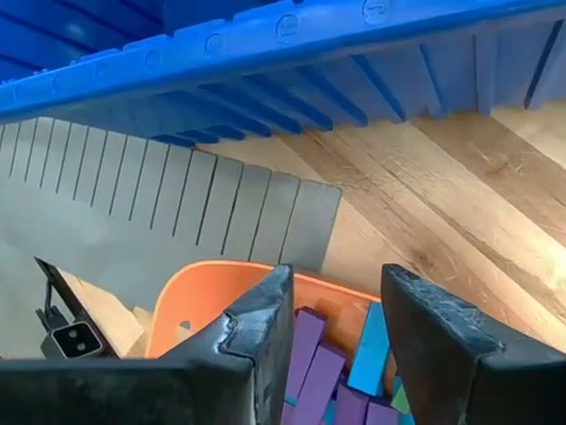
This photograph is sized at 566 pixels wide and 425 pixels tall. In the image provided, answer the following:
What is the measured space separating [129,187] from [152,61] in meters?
0.31

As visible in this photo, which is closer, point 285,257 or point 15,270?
point 285,257

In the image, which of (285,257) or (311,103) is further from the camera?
(285,257)

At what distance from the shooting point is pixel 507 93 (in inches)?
9.88

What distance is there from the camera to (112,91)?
18.6 centimetres

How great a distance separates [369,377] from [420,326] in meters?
0.26

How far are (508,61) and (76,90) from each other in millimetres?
219

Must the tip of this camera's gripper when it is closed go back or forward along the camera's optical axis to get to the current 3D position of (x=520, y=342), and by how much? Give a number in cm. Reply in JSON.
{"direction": "back", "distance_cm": 4.9}

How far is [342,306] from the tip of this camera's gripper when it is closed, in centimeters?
24.2

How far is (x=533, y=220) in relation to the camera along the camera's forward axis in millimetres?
281

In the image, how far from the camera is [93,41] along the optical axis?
352 mm

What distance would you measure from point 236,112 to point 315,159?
10.9cm

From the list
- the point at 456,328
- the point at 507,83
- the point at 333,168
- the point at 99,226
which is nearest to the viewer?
the point at 456,328

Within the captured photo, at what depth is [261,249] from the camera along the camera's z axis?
37.8 cm

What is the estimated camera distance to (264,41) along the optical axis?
0.15 m

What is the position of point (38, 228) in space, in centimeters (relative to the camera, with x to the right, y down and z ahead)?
(-32.1, 2.1, 51.6)

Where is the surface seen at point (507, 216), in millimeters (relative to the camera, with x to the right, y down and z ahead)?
(177, 3, 289)

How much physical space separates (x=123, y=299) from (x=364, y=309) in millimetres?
284

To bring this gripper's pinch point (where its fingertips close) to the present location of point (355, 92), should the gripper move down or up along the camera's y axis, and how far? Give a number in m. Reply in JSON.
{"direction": "up", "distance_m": 0.092}

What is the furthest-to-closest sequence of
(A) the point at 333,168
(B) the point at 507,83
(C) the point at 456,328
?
1. (A) the point at 333,168
2. (B) the point at 507,83
3. (C) the point at 456,328

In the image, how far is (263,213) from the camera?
37.9cm

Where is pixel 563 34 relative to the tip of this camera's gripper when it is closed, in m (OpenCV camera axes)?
(0.098, -0.092, 0.040)

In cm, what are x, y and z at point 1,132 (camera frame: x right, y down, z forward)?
(-39.4, -11.2, 55.4)

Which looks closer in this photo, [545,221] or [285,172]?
[545,221]

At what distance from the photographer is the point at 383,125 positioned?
1.092 feet

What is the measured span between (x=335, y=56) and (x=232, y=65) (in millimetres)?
42

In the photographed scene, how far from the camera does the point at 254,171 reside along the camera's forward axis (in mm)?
386
